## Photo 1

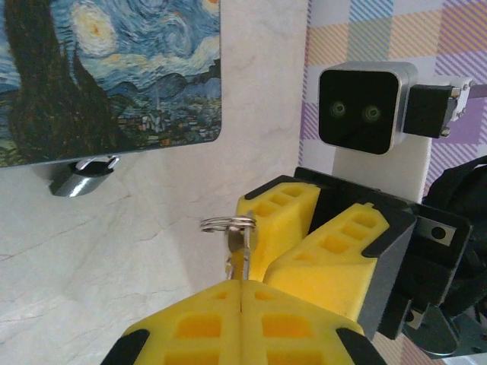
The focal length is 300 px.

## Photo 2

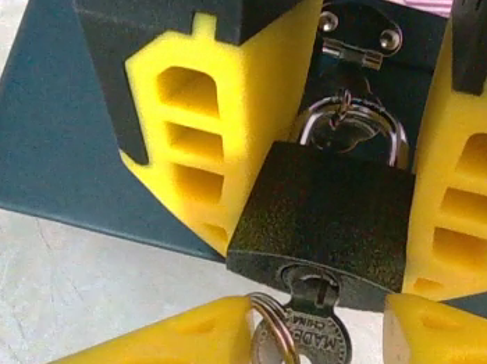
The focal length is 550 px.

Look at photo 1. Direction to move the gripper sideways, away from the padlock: right.
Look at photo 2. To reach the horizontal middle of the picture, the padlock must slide left.
